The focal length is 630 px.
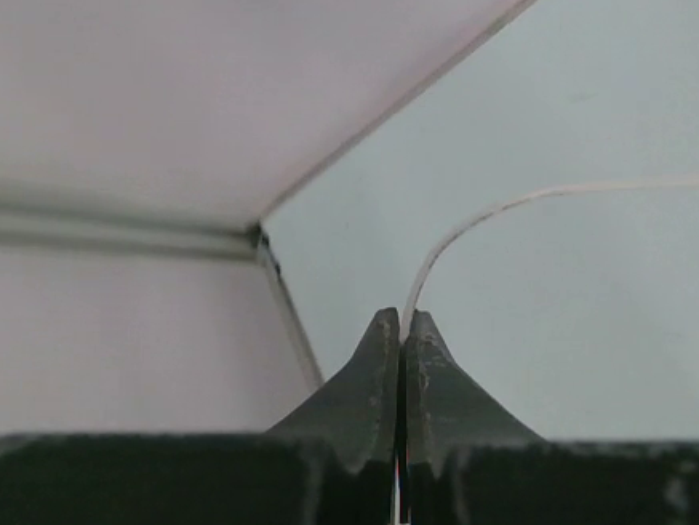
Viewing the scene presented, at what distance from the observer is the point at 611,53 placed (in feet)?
1.26

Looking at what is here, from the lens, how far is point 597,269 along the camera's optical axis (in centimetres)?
38.4

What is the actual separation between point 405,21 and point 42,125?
0.23 meters

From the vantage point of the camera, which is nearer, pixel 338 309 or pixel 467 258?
pixel 467 258

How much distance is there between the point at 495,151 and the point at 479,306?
11.0cm

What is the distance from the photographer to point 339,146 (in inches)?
20.19

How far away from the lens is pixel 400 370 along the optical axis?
104mm

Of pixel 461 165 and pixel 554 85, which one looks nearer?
pixel 554 85

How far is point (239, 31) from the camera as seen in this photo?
0.37m

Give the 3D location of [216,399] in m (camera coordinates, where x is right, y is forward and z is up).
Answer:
(-0.100, 0.490, -0.104)

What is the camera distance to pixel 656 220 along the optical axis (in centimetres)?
36.4

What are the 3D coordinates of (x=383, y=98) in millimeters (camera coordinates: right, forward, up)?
(26, 476, 126)

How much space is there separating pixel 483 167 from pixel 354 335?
6.47 inches

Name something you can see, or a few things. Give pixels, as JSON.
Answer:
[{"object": "thin white cable", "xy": [615, 186]}]

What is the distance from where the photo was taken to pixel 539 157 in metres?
0.41

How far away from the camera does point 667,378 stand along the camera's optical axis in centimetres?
35.6

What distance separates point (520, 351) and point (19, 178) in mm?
342

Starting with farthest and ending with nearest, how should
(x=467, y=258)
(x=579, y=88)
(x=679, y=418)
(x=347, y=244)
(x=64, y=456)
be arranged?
(x=347, y=244) → (x=467, y=258) → (x=579, y=88) → (x=679, y=418) → (x=64, y=456)
